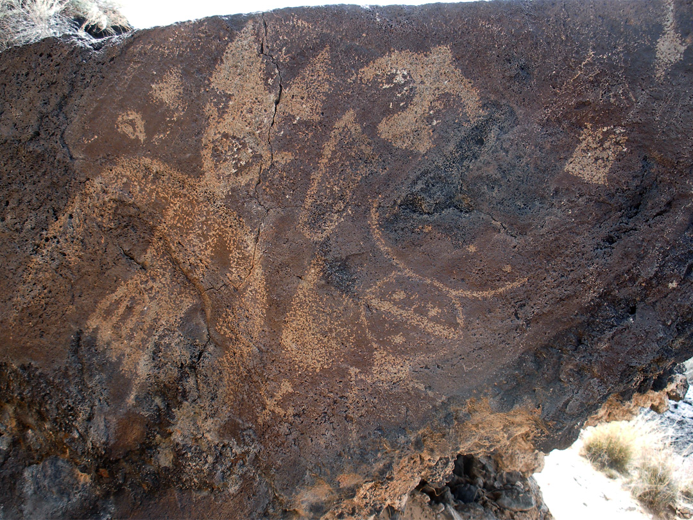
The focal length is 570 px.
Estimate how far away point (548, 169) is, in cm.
111.2
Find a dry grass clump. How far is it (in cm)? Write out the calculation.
Location: (657, 483)
Opposite edges: (652, 453), (661, 512)
Size in pixels = sqrt((661 - 652)^2 + (512 - 453)^2) = 60 px
True size ≈ 25.0 cm
Depth = focal length * true size / size in pixels = 570 * 25.0 / 60 = 237.5 cm
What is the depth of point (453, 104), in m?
1.103
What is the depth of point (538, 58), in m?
1.082
